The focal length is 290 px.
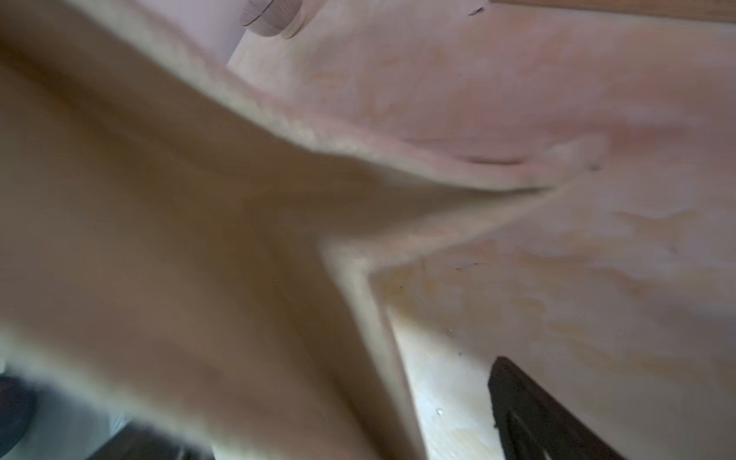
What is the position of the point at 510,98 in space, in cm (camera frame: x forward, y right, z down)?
(20.1, 9.7, -8.4)

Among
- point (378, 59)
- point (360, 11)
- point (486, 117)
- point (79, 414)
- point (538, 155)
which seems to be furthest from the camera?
point (79, 414)

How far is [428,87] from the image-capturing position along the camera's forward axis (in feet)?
0.807

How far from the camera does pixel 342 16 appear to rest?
0.367m

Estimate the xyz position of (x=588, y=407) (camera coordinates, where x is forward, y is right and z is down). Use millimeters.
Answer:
(137, 94, 71)

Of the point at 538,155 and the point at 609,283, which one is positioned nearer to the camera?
the point at 609,283

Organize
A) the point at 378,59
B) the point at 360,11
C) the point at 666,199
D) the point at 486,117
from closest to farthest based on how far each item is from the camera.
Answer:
the point at 666,199 < the point at 486,117 < the point at 378,59 < the point at 360,11

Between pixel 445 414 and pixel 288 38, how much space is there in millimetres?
496

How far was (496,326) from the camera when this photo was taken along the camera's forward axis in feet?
0.540

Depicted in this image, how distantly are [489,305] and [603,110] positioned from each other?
0.393 ft

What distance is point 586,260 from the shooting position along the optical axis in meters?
0.152

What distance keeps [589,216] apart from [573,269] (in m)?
0.027

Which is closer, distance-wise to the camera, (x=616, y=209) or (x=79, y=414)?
(x=616, y=209)

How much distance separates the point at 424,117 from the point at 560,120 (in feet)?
0.309

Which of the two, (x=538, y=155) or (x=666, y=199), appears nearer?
(x=666, y=199)

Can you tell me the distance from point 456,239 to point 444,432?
99 mm

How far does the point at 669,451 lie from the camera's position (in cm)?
12.1

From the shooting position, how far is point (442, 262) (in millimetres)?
192

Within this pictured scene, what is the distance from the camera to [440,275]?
0.624 feet

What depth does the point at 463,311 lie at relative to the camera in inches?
6.93

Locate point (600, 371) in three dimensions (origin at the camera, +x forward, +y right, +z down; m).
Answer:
(0.138, 0.101, 0.057)

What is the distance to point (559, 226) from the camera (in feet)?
0.534

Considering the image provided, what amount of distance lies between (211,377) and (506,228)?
0.536 feet
